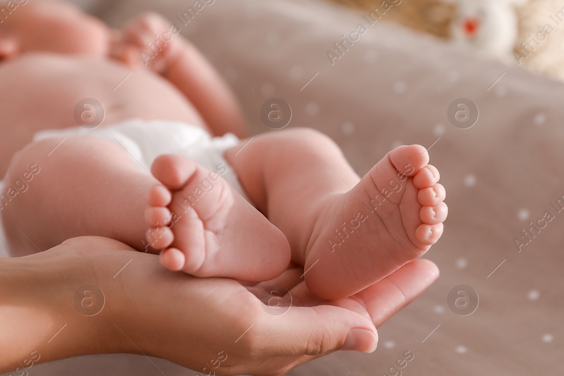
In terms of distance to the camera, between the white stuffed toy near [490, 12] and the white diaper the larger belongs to the white stuffed toy.
